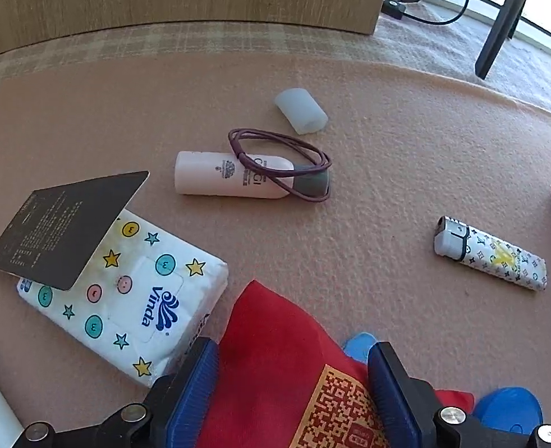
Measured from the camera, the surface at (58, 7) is 20.5 centimetres away.
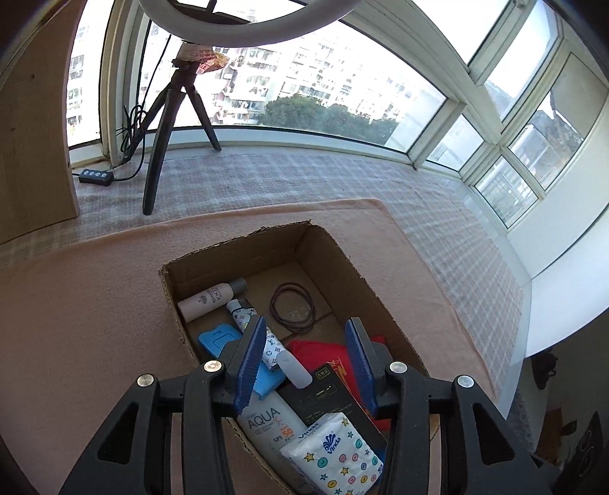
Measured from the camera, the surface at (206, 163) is 34.8 centimetres away.
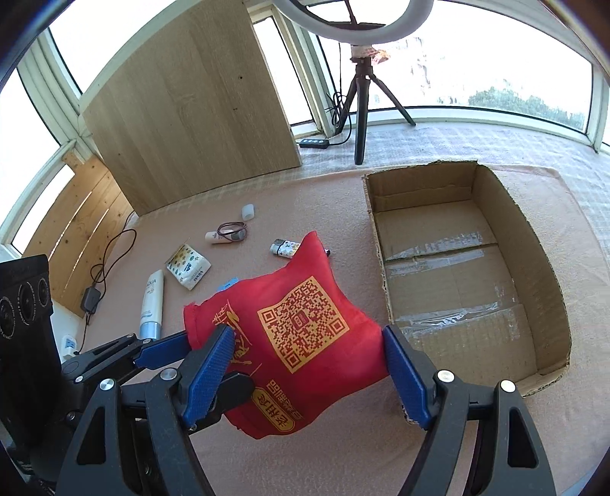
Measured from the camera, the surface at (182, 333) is 13.9 centimetres away.
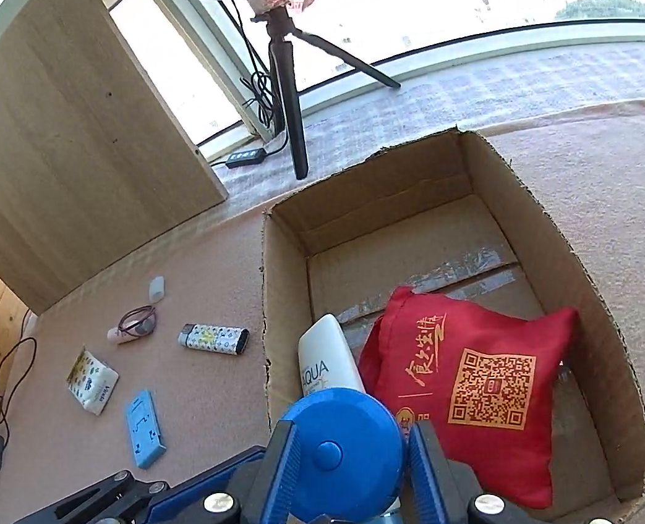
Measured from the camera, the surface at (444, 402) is 15.8 centimetres away.
